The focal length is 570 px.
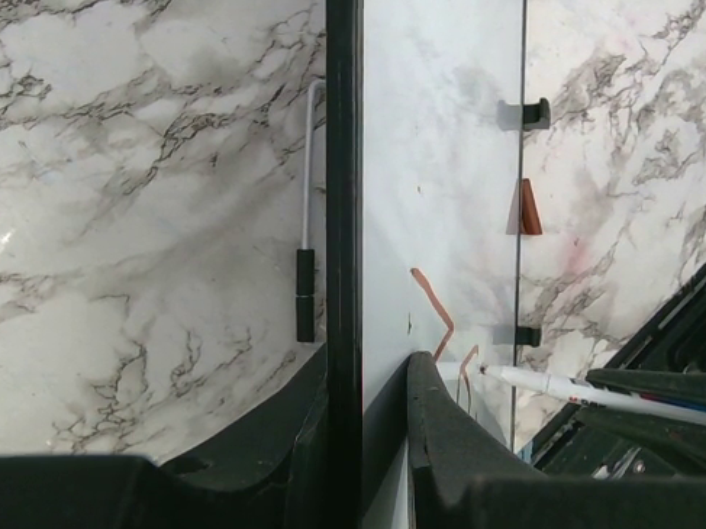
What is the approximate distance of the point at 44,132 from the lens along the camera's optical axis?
0.901 ft

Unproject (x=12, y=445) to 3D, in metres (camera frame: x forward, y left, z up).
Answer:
(0.272, 0.160, -0.085)

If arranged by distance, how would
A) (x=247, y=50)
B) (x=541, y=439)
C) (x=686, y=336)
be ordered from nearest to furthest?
(x=247, y=50), (x=541, y=439), (x=686, y=336)

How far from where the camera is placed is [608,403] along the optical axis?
0.22 m

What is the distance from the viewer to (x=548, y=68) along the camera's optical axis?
0.41m

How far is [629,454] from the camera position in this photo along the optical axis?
0.47 meters

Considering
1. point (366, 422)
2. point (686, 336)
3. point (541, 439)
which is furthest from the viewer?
point (686, 336)

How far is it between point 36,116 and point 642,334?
18.15 inches

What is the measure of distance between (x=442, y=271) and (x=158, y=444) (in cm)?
20.2

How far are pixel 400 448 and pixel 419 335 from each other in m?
0.03

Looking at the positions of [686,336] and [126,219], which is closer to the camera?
[126,219]

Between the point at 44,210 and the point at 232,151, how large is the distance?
0.09 m

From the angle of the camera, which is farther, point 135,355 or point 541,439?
point 541,439

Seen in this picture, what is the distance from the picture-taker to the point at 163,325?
0.979 ft

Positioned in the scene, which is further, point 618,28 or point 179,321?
point 618,28

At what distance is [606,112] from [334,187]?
0.40 meters

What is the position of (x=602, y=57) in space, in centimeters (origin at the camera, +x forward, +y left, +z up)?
(43.3, -19.4, 16.1)

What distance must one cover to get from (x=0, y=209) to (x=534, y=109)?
0.31 m

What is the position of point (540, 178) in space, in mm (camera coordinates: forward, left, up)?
(411, -137, 63)

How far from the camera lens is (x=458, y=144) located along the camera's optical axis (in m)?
0.19

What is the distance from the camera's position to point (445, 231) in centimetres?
17.7

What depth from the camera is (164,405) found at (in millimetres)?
300

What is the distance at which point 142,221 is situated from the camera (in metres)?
0.29
